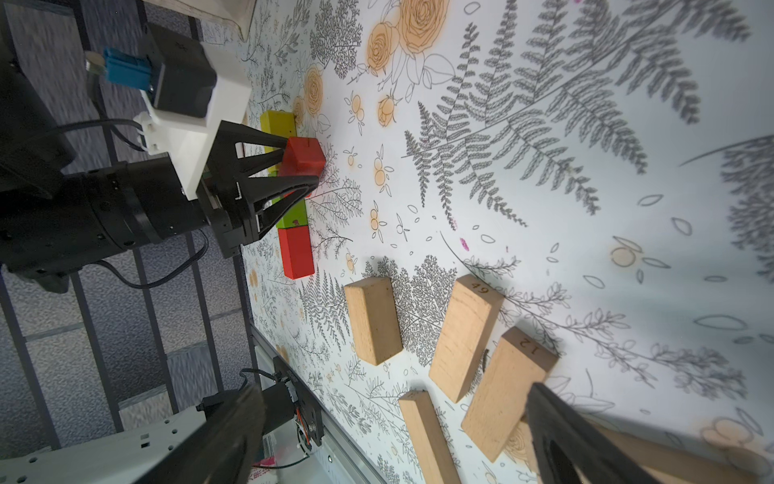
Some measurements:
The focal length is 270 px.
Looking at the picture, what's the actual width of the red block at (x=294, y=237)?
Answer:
3.5 cm
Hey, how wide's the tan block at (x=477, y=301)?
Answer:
2.6 cm
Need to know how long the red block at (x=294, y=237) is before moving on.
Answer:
5.7 cm
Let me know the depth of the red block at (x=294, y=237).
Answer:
32.2 cm
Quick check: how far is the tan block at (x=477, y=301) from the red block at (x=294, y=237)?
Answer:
24.0 cm
